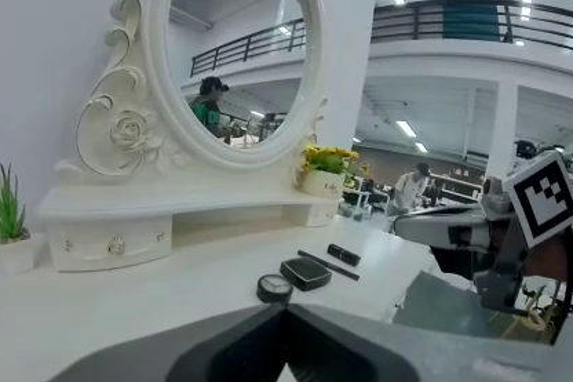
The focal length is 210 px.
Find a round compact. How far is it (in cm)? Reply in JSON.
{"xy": [273, 288], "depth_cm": 26.0}
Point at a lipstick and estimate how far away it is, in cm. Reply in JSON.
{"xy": [346, 255], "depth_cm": 42.5}
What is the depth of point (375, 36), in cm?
257.6
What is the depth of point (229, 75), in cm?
456.8
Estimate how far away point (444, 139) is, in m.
3.96
